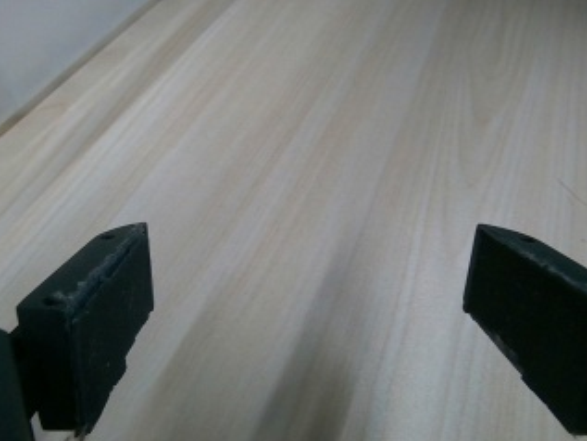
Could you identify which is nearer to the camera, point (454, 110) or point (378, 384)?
point (378, 384)

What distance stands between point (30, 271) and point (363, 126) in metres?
0.146

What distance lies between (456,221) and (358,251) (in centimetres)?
4.8

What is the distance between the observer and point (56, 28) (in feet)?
0.476

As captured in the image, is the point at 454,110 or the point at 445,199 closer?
the point at 445,199

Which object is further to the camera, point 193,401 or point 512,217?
point 512,217

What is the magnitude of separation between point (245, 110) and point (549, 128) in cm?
15.8

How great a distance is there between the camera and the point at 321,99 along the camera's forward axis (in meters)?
0.192

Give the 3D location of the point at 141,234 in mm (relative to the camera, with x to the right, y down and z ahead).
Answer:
(-30, 3, 79)

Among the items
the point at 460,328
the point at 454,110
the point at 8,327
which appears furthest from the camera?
the point at 454,110

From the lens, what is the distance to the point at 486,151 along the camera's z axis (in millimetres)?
197

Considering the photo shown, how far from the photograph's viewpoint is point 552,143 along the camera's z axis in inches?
8.24

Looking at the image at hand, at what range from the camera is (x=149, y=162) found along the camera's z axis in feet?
0.508

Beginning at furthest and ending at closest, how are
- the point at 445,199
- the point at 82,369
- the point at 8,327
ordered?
the point at 445,199, the point at 8,327, the point at 82,369

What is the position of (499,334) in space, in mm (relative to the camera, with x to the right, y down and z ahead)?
(43, 24, 86)

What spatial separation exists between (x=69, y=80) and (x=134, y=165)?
0.054 meters

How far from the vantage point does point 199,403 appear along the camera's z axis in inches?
4.65

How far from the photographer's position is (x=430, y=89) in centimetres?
21.1

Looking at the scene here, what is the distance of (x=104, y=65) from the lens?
0.174 m

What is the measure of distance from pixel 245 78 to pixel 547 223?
0.151 metres

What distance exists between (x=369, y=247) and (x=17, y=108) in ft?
0.471

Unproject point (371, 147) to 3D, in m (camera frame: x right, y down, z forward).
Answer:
(0.035, -0.033, 0.183)

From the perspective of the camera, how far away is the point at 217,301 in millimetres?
134
